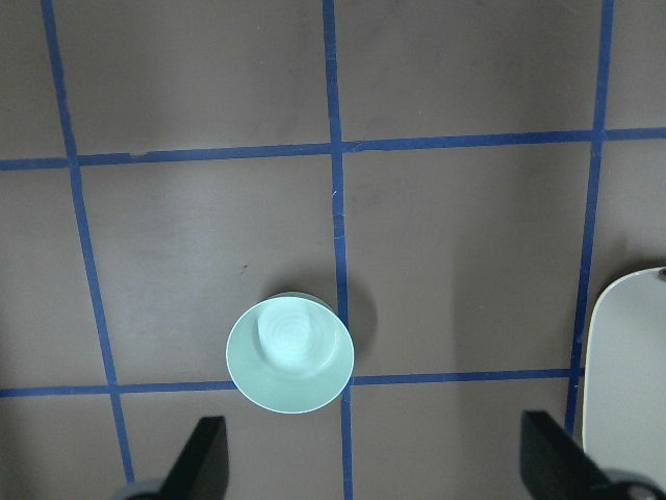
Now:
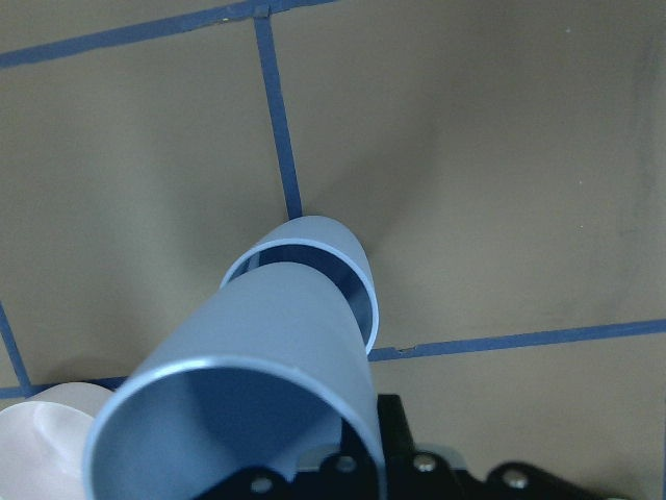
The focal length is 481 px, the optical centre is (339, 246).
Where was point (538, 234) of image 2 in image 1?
[230, 66]
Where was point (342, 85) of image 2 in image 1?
out of view
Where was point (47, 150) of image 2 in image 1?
out of view
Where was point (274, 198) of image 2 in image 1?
[33, 18]
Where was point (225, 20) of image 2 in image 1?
out of view
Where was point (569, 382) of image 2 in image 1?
[260, 191]
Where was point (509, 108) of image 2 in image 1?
out of view
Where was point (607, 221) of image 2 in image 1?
[278, 60]
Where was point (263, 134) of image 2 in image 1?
out of view
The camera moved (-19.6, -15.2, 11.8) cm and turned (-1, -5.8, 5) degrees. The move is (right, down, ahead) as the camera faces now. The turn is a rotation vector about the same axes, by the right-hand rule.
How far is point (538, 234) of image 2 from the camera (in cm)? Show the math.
Match in image 1: (230, 66)
Lens distortion: small
Without the rotation = (230, 66) rotated by (1, 5.8, -5) degrees = (264, 68)
Shift in x = 264 − 538 = -274 px
Pixels from centre = 264 − 339 = -75 px
Depth = (focal length × move right − pixels from centre × move ahead) / shift = (481 × (-19.6) − (-75) × 11.8) / (-274) = (-9427.6 − (-885)) / (-274) = -8542.6 / (-274) = 31.2 cm
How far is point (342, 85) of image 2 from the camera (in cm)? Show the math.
Match in image 1: out of view, so can't triangulate
Estimated depth ≈ 29.6 cm
